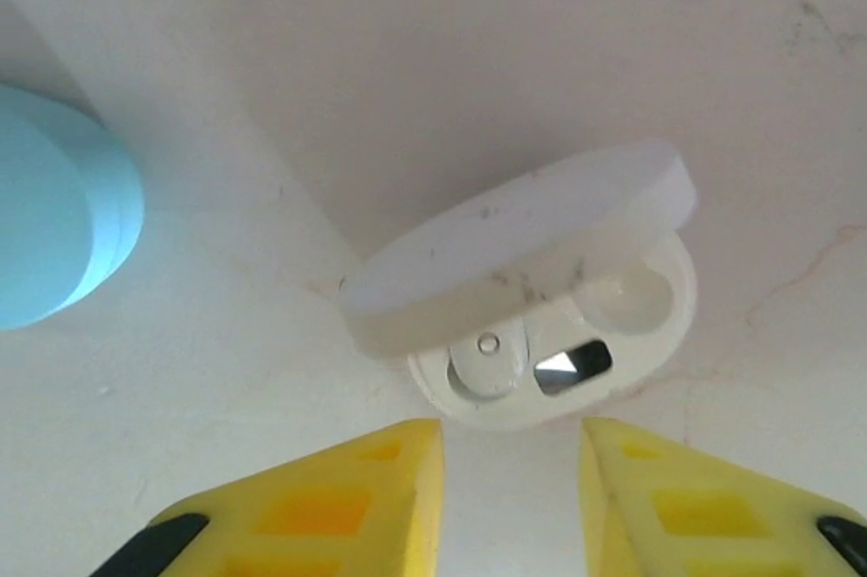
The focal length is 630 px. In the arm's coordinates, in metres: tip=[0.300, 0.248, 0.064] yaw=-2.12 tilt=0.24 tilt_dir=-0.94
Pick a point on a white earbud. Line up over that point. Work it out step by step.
White earbud: at (484, 359)
Spot straight below the gripper: (499, 366)
Gap right in the picture ≈ -0.003 m
Gap up in the picture ≈ 0.002 m
Picture right, in the arm's axes = (cos(yaw), sin(yaw)) = (cos(-2.12), sin(-2.12)) = (-0.522, -0.853)
Picture up, in the arm's axes = (-sin(yaw), cos(yaw)) = (0.853, -0.522)
Move = gap right × picture right + gap up × picture up = -0.003 × (-0.522, -0.853) + 0.002 × (0.853, -0.522) = (0.003, 0.002) m
New position = tip + move = (0.300, 0.248) + (0.003, 0.002) = (0.303, 0.250) m
Length of the move = √(0.003² + 0.002²) = 0.004 m
Already lined up (within 0.02 m)? 0.004 < 0.02, so yes
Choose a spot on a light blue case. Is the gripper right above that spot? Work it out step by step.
Light blue case: at (56, 205)
Spot straight below the gripper: (499, 366)
Gap right in the picture ≈ -0.073 m
Gap up in the picture ≈ 0.034 m
Picture right, in the arm's axes = (cos(yaw), sin(yaw)) = (cos(-2.12), sin(-2.12)) = (-0.522, -0.853)
Picture up, in the arm's axes = (-sin(yaw), cos(yaw)) = (0.853, -0.522)
Move = gap right × picture right + gap up × picture up = -0.073 × (-0.522, -0.853) + 0.034 × (0.853, -0.522) = (0.067, 0.045) m
New position = tip + move = (0.300, 0.248) + (0.067, 0.045) = (0.367, 0.293) m
Length of the move = √(0.067² + 0.045²) = 0.081 m
Lined up (within 0.02 m)? 0.081 ≥ 0.02, so no
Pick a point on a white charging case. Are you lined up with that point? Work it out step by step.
White charging case: at (523, 252)
Spot straight below the gripper: (499, 366)
Gap right in the picture ≈ 0.001 m
Gap up in the picture ≈ 0.032 m
Picture right, in the arm's axes = (cos(yaw), sin(yaw)) = (cos(-2.12), sin(-2.12)) = (-0.522, -0.853)
Picture up, in the arm's axes = (-sin(yaw), cos(yaw)) = (0.853, -0.522)
Move = gap right × picture right + gap up × picture up = 0.001 × (-0.522, -0.853) + 0.032 × (0.853, -0.522) = (0.027, -0.018) m
New position = tip + move = (0.300, 0.248) + (0.027, -0.018) = (0.327, 0.230) m
Length of the move = √(0.027² + (-0.018)²) = 0.032 m
Lined up (within 0.02 m)? 0.032 ≥ 0.02, so no
